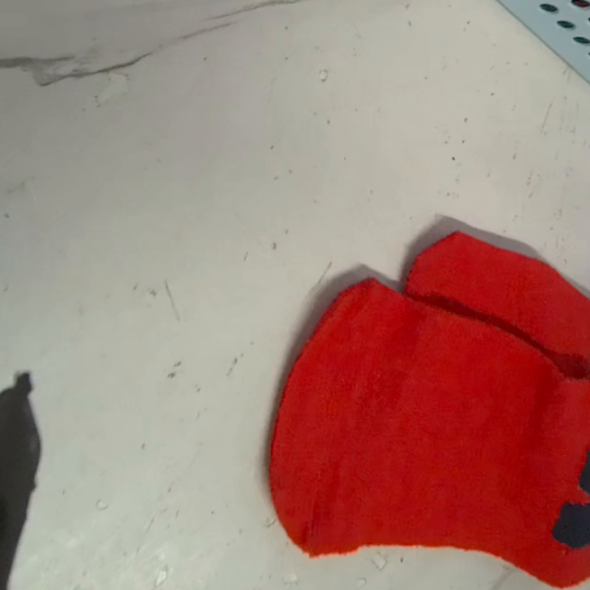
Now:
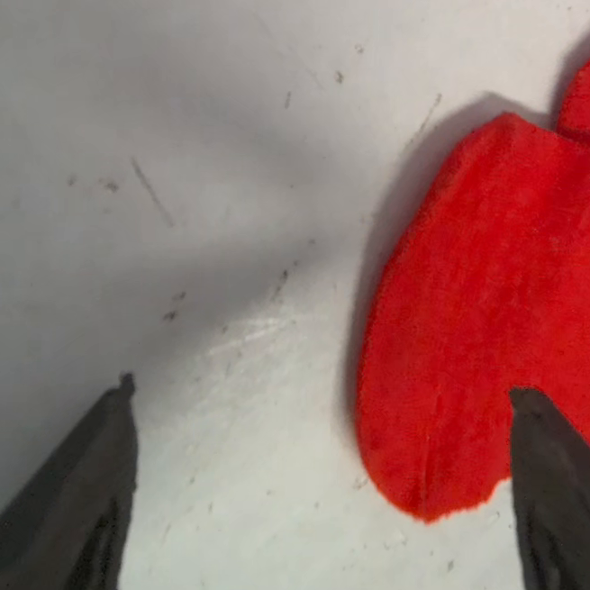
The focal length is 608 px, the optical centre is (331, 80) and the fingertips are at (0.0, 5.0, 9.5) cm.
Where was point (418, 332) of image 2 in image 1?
[311, 413]
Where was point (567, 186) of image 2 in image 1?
[407, 328]
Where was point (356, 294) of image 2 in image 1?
[275, 382]
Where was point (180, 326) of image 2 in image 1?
[175, 383]
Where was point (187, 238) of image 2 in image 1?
[186, 328]
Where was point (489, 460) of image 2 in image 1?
[355, 517]
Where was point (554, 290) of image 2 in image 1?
[399, 398]
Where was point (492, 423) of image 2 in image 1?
[356, 488]
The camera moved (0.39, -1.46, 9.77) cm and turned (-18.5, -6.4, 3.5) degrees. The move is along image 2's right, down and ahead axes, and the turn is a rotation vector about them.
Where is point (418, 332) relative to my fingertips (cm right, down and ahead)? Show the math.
In image 1: (311, 413)
Lens distortion: small, but non-square pixels can throw off triangulation
Estimated depth ≈ 12.4 cm
Right of the camera ≈ 1.8 cm
Down from the camera ≈ 4.8 cm
From the fingertips = (right, down, depth) − fingertips = (1.8, 4.8, 12.4) − (0.0, 5.0, 9.5) = (1.8, -0.2, 2.9) cm
Between the fingers? no
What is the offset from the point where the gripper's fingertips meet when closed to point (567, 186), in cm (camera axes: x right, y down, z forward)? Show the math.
In image 1: (407, 328)
Lens distortion: small
Corrected for the turn = (407, 328) rotated by (18.5, 6.4, -3.5) degrees = (478, 115)
Parallax in x = 478 − 567 = -89 px
Pixels from centre = 478 − 331 = 147 px
Depth = (focal length × move right − pixels from centre × move ahead) / parallax = (608 × 0.39 − 147 × 9.77) / (-89) = (237.12 − 1436.19) / (-89) = -1199.07 / (-89) = 13.5 cm
Right of the camera ≈ 5.3 cm
Down from the camera ≈ 2.2 cm
From the fingertips = (right, down, depth) − fingertips = (5.3, 2.2, 13.5) − (0.0, 5.0, 9.5) = (5.3, -2.8, 4.0) cm
Between the fingers? no
